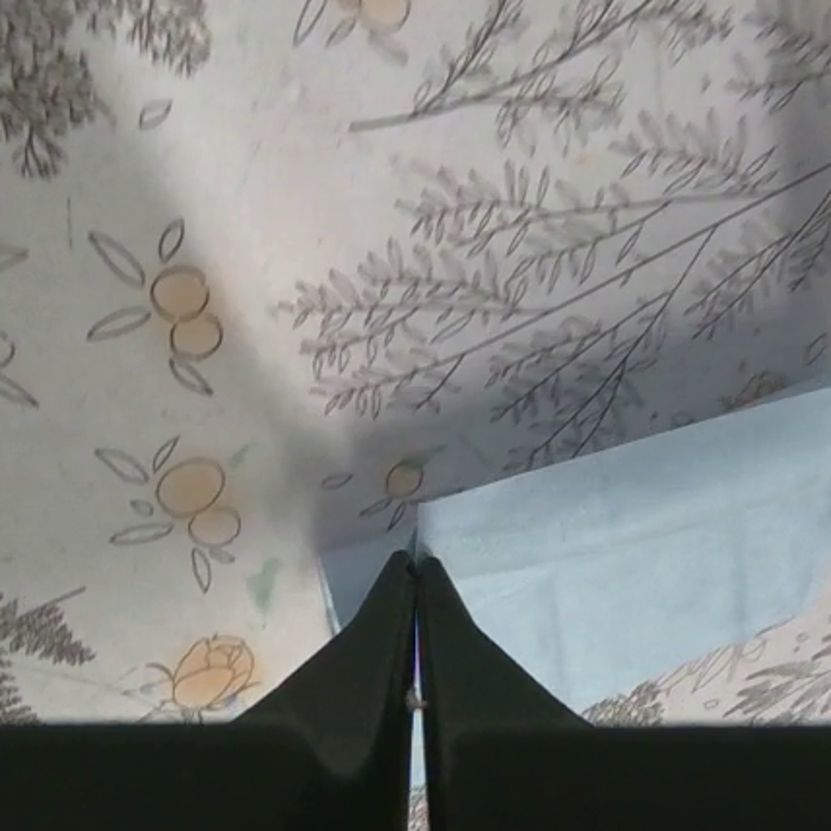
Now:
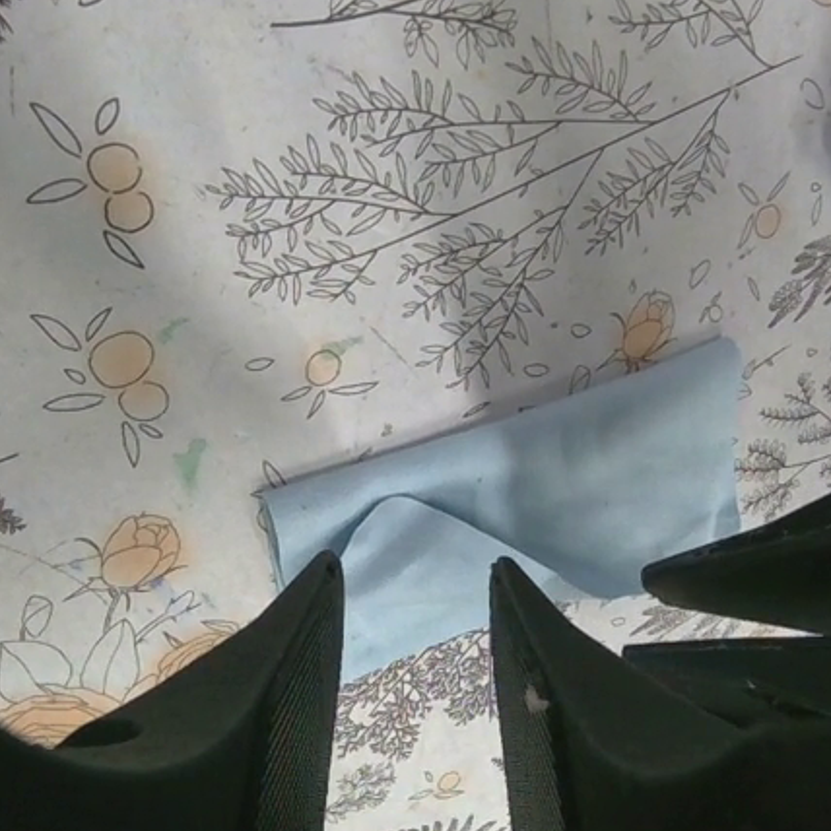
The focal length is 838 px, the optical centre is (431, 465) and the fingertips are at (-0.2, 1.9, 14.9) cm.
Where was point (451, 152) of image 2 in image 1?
[547, 244]
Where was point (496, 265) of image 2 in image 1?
[593, 359]
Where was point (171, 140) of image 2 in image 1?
[241, 260]
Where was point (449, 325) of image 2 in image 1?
[540, 425]
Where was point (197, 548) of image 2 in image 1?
[270, 664]
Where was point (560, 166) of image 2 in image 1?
[667, 249]
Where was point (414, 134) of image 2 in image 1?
[506, 229]
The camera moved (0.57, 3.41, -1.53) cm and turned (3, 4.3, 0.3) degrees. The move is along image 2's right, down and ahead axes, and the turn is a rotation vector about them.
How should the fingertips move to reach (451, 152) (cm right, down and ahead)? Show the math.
Same point in image 1: (547, 244)
Lens distortion: small
With the camera's turn undone = (547, 244) rotated by (-3, -4.3, -0.3) degrees = (481, 291)
Disparity in y = 291 − 152 = 139 px
Pixels from centre = 291 − 465 = -174 px
Depth = (focal length × move down − pixels from centre × move ahead) / disparity = (838 × 3.41 − (-174) × (-1.53)) / 139 = (2857.58 − 266.22) / 139 = 2591.36 / 139 = 18.6 cm
Right of the camera = (x − centre x) × depth / focal length = (451 − 431) × 18.6 / 838 = 0.4 cm
Down from the camera = (y − centre y) × depth / focal length = (152 − 465) × 18.6 / 838 = -6.9 cm
Offset = (right, down, depth) − fingertips = (0.4, -6.9, 18.6) − (-0.2, 1.9, 14.9) = (0.6, -8.8, 3.7) cm
Would the fingertips close on that exact spot? no
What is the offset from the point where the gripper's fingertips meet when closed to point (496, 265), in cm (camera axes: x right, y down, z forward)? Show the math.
Same point in image 1: (593, 359)
Lens distortion: small
With the camera's turn undone = (593, 359) rotated by (-3, -4.3, -0.3) degrees = (527, 404)
Disparity in y = 404 − 265 = 139 px
Pixels from centre = 404 − 465 = -61 px
Depth = (focal length × move down − pixels from centre × move ahead) / disparity = (838 × 3.41 − (-61) × (-1.53)) / 139 = (2857.58 − 93.33) / 139 = 2764.25 / 139 = 19.9 cm
Right of the camera = (x − centre x) × depth / focal length = (496 − 431) × 19.9 / 838 = 1.5 cm
Down from the camera = (y − centre y) × depth / focal length = (265 − 465) × 19.9 / 838 = -4.7 cm
Offset = (right, down, depth) − fingertips = (1.5, -4.7, 19.9) − (-0.2, 1.9, 14.9) = (1.7, -6.6, 5.0) cm
Would the fingertips close on that exact spot? no
